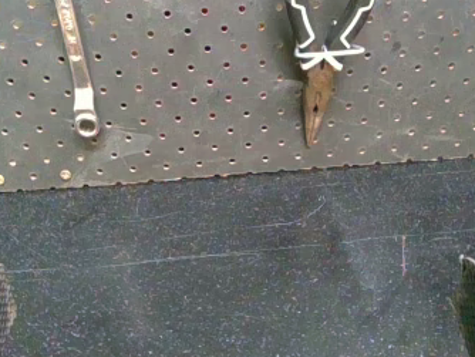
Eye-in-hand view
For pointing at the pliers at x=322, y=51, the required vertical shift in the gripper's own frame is down.
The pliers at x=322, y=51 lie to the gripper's right.
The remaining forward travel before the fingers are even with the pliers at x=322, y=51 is 236 mm.
